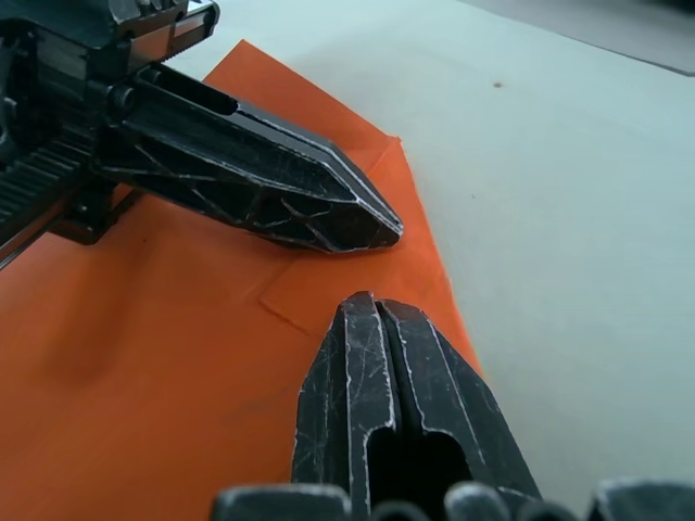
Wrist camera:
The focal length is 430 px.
If I'm looking through this camera, how far away is the surface at (380, 366)? Use cm. A rough figure will do.
Answer: 7
Is distance camera to the surface at (420, 242) smaller than 6 centimetres?
Answer: Nope
The surface at (48, 342) and the surface at (380, 366): distance? Use cm. A rough figure will do.
Answer: 9
Judge whether the surface at (667, 65) lies more than 7.4 centimetres away from the camera.
Answer: Yep
For the log: distance between the surface at (659, 459) and the surface at (420, 242)? Use cm. A rough figure will do.
Answer: 7
